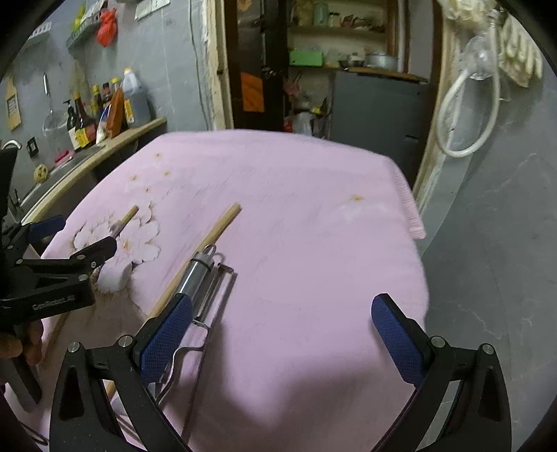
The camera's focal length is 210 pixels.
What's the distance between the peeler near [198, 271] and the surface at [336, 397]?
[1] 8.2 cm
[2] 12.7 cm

[2] 12.7 cm

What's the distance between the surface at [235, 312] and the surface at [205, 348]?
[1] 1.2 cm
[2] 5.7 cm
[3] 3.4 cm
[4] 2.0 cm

[3] 3.4 cm

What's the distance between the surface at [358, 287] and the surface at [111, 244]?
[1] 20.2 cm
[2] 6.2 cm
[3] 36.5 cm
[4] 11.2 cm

[1] 20.2 cm

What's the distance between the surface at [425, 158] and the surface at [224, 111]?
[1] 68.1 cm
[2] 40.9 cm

[1] 68.1 cm

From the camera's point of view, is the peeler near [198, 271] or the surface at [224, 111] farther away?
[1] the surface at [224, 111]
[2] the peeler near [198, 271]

[1] the surface at [224, 111]

